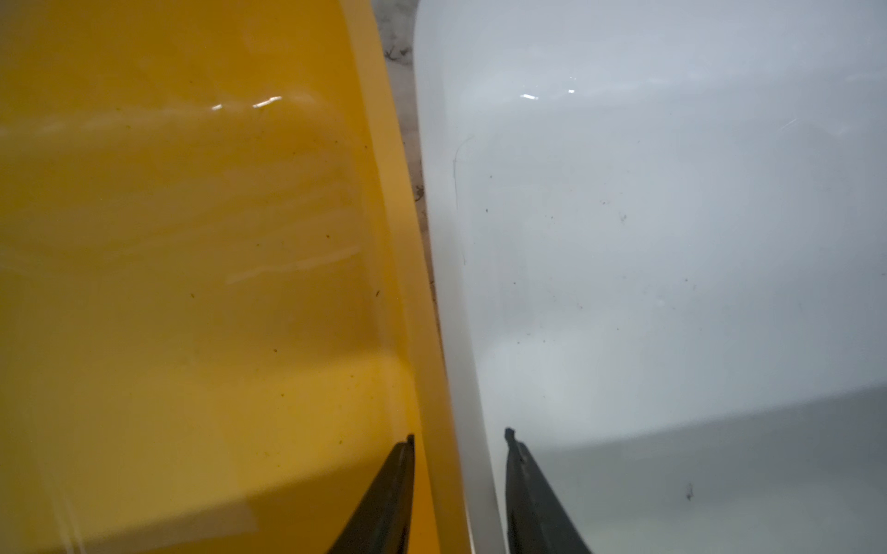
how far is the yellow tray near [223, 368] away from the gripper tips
Roughly 10.7 cm.
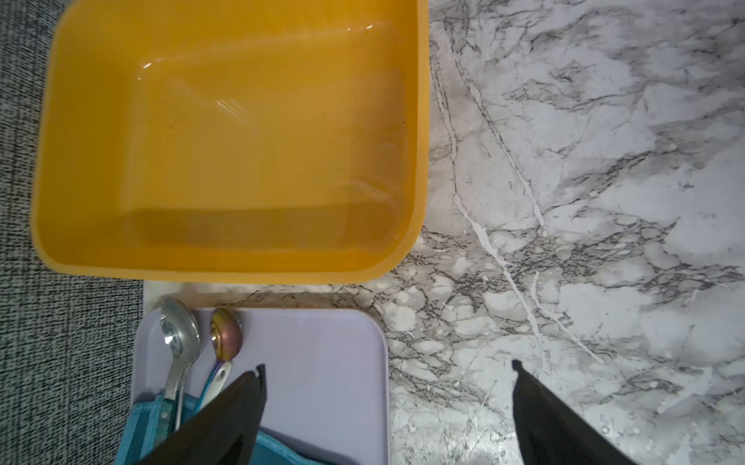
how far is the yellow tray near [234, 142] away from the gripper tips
Roughly 27.0 cm.
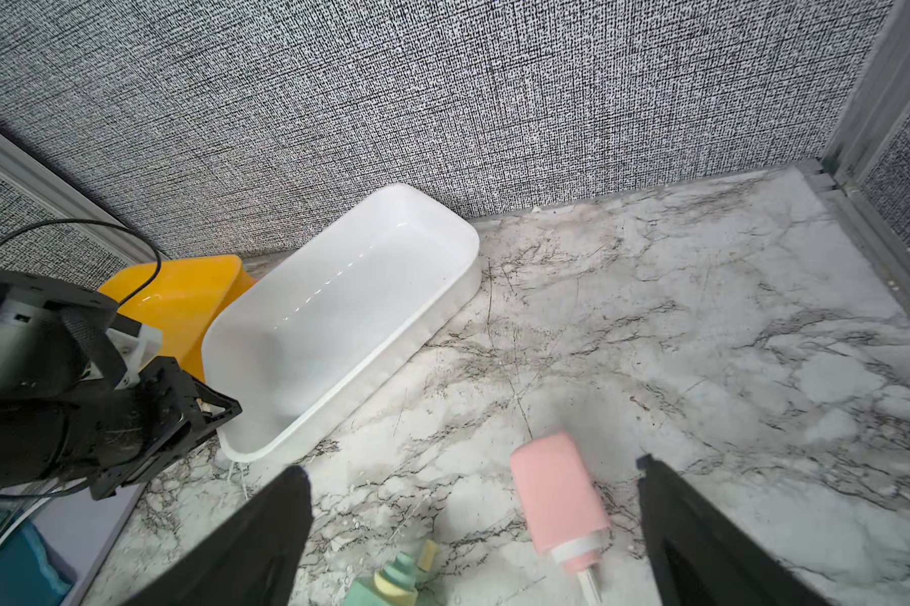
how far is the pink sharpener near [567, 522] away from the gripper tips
Roughly 16.8 cm.
